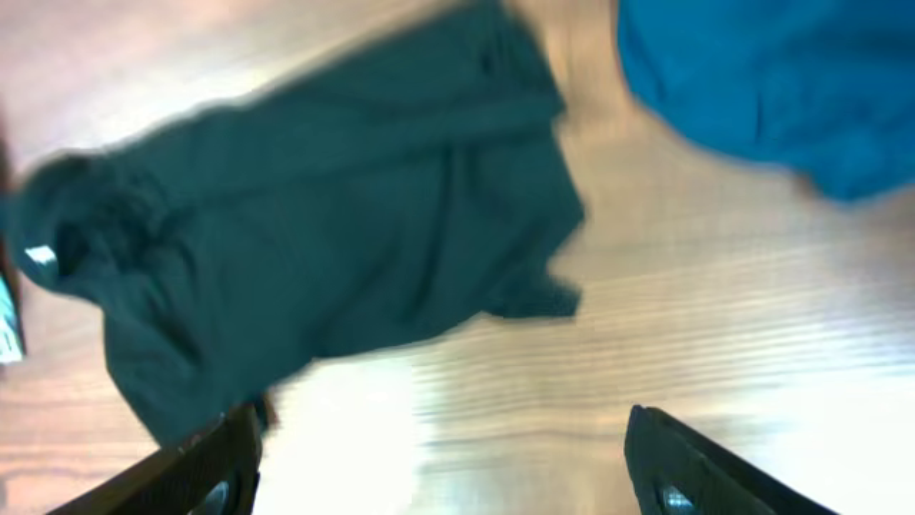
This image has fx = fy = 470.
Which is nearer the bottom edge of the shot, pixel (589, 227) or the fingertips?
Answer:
The fingertips are nearer the bottom of the shot than pixel (589, 227).
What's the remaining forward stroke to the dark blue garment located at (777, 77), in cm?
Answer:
I'd say 28.3cm.
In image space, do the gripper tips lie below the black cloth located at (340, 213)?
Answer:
Yes.
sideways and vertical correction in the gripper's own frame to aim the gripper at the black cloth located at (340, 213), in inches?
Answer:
To center the black cloth located at (340, 213) on the tool axis, the gripper moves 4.3in to the left and 3.0in down.
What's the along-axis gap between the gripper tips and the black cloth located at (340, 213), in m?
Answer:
0.347m ahead.
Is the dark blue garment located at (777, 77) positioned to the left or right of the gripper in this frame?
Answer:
That's right.
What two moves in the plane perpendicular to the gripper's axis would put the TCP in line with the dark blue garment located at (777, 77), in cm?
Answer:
The gripper should go 23.1cm to the right and 5.1cm up.
